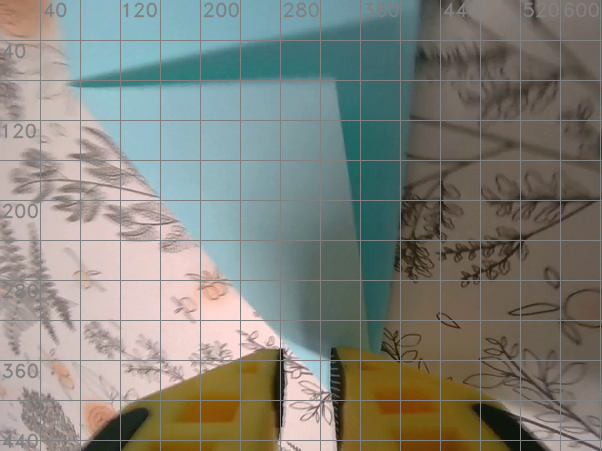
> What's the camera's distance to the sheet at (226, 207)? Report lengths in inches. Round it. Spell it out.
Four inches
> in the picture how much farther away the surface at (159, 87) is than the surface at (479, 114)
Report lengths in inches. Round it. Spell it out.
One inch
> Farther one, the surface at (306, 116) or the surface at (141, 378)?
The surface at (141, 378)
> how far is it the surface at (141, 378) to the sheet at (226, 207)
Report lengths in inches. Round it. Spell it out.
Four inches
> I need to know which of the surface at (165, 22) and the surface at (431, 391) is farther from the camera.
The surface at (165, 22)
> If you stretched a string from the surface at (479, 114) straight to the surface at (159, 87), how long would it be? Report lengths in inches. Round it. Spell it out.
Three inches
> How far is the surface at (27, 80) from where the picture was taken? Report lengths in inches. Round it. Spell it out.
Five inches
